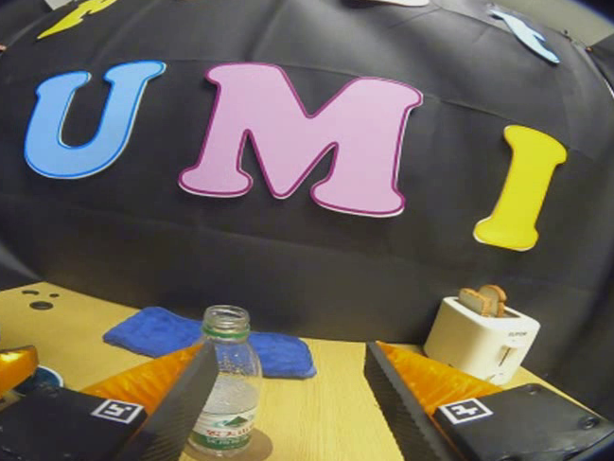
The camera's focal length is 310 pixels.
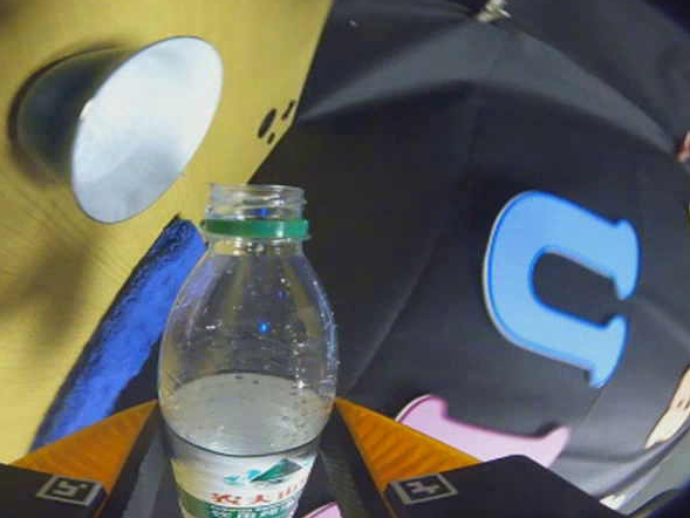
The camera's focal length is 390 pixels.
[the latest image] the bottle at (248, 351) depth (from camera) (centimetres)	10.4
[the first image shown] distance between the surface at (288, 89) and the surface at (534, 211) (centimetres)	59.1
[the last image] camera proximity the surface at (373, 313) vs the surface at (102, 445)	surface at (102, 445)
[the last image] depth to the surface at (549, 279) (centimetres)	54.4
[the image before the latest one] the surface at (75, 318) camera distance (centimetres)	45.9
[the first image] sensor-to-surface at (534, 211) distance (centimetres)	56.6
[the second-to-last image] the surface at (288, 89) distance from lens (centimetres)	52.3
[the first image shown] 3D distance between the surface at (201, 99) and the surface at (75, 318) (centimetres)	53.9
